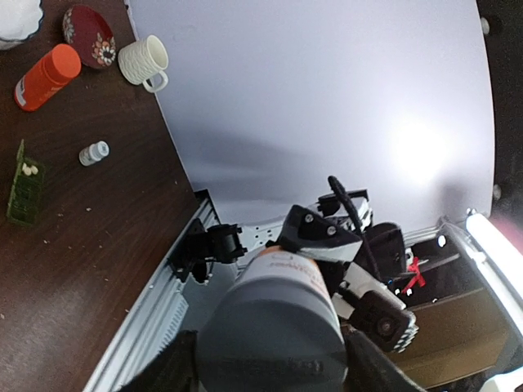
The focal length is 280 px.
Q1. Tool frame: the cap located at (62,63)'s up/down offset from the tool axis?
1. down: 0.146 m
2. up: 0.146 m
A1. 2

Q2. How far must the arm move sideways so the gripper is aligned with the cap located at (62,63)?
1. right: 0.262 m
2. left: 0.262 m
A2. 2

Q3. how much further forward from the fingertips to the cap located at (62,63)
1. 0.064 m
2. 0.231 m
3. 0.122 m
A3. 2

